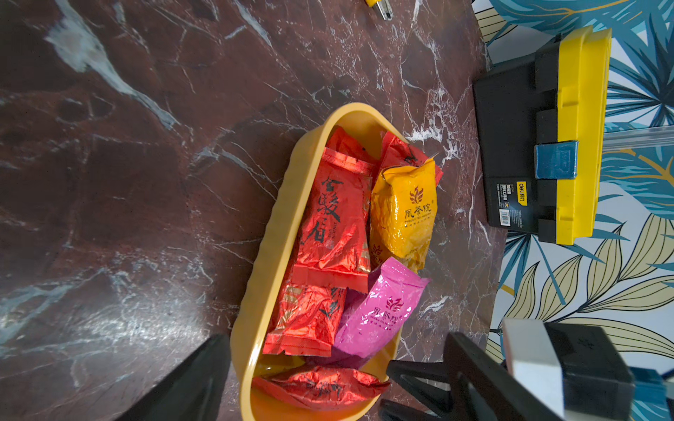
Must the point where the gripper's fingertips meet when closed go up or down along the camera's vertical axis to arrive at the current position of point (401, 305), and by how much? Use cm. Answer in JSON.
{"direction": "down", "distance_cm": 2.3}

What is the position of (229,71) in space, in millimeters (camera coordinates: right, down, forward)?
(-83, -101, 184)

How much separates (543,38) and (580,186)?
0.310 metres

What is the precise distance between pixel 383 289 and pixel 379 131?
5.02 inches

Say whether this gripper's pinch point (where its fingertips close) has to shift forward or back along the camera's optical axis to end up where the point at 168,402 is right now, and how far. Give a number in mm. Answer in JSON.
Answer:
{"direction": "back", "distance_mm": 33}

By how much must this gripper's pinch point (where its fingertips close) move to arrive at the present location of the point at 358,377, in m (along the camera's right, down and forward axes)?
(0.017, 0.071, 0.087)

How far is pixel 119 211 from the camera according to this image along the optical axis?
148 mm

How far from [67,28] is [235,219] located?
0.136m

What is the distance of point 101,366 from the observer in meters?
0.147

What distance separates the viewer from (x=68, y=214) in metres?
0.134

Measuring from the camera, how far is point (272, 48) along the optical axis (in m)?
0.205

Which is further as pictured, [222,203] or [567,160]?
[567,160]

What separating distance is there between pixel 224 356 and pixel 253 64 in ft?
0.648

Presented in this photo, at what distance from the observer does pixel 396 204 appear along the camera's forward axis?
17.5 centimetres

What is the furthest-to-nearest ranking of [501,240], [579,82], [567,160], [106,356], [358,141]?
[501,240]
[567,160]
[579,82]
[358,141]
[106,356]

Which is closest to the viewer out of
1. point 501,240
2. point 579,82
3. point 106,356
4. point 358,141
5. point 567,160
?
point 106,356

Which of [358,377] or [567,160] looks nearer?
[358,377]

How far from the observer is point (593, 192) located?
425 mm

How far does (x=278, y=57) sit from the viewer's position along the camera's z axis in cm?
20.9

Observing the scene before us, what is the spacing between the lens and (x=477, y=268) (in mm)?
572

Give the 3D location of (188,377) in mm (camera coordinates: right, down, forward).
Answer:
(-44, 47, 70)

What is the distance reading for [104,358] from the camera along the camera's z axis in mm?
148

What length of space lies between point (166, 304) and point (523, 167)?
1.986 ft

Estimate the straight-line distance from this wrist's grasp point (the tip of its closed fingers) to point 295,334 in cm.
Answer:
8.3

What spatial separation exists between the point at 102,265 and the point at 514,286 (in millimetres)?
911

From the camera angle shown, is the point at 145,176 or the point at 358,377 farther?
the point at 358,377

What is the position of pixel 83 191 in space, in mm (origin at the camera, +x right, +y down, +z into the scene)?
(-147, -10, 138)
